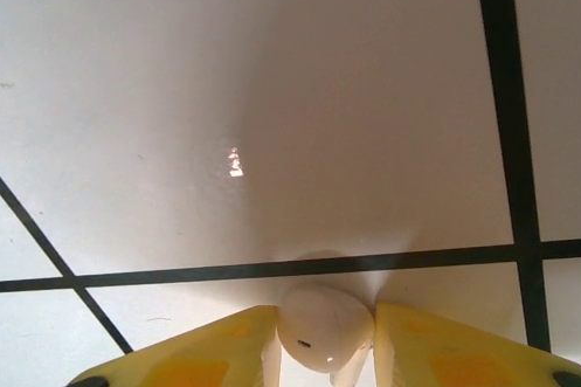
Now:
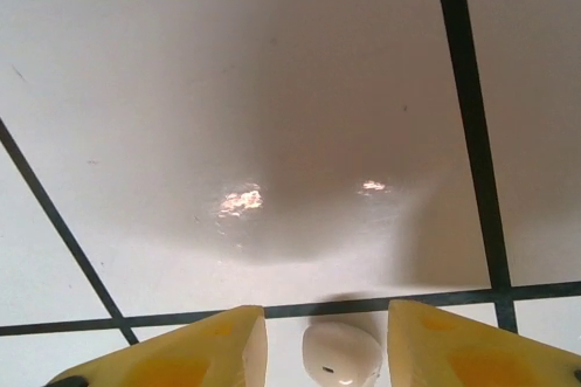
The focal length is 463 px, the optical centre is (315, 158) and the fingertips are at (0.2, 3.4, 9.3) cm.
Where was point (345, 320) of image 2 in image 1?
[330, 283]
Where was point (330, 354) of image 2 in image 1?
[312, 327]
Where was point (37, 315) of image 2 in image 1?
out of view
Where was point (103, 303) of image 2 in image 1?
[51, 260]
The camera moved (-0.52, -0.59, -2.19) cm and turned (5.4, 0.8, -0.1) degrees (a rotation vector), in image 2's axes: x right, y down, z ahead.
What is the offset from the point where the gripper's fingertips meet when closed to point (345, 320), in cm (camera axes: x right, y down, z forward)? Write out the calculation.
In image 1: (330, 283)
Lens distortion: small
Corrected for the turn = (330, 283) rotated by (-5.4, -0.8, 0.1) degrees = (324, 331)
Disparity in x = 324 - 345 = -21 px
Pixels from centre = 324 - 315 = 9 px
Depth = (focal length * move right - pixels from centre * move ahead) / disparity = (463 * (-0.52) - 9 * (-2.19)) / (-21) = (-240.76 - (-19.71)) / (-21) = -221.05 / (-21) = 10.5 cm
Right of the camera = (x - centre x) * depth / focal length = (345 - 315) * 10.5 / 463 = 0.7 cm
Down from the camera = (y - centre y) * depth / focal length = (320 - 158) * 10.5 / 463 = 3.7 cm
From the fingertips = (right, down, depth) - fingertips = (0.7, 3.7, 10.5) - (0.2, 3.4, 9.3) = (0.5, 0.3, 1.2) cm
If I closed now, would that point be between the fingertips? maybe
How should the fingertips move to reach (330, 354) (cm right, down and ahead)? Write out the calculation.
In image 1: (312, 327)
Lens distortion: small
Corrected for the turn = (312, 327) rotated by (-5.4, -0.8, 0.1) degrees = (305, 378)
Disparity in x = 305 - 330 = -25 px
Pixels from centre = 305 - 315 = -10 px
Depth = (focal length * move right - pixels from centre * move ahead) / disparity = (463 * (-0.52) - (-10) * (-2.19)) / (-25) = (-240.76 - 21.9) / (-25) = -262.66 / (-25) = 10.5 cm
Right of the camera = (x - centre x) * depth / focal length = (330 - 315) * 10.5 / 463 = 0.3 cm
Down from the camera = (y - centre y) * depth / focal length = (354 - 158) * 10.5 / 463 = 4.4 cm
From the fingertips = (right, down, depth) - fingertips = (0.3, 4.4, 10.5) - (0.2, 3.4, 9.3) = (0.1, 1.0, 1.2) cm
If I closed now, would that point be between the fingertips? maybe
